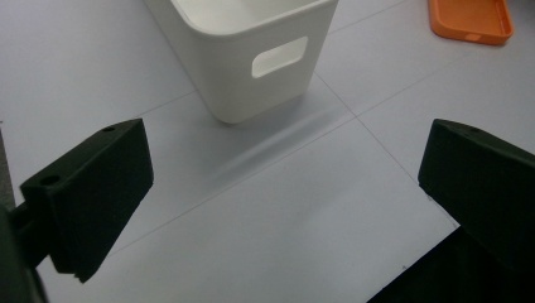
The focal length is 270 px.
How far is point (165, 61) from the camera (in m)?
0.246
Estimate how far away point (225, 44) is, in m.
0.138
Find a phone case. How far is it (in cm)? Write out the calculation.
Location: (470, 19)
Endpoints: (429, 22), (511, 22)
Apparent size = 511 - 429 = 82 px
True size ~ 8.5 cm
Distance from the camera = focal length * true size / apparent size = 270 * 8.5 / 82 = 28.0 cm
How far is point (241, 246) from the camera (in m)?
0.173
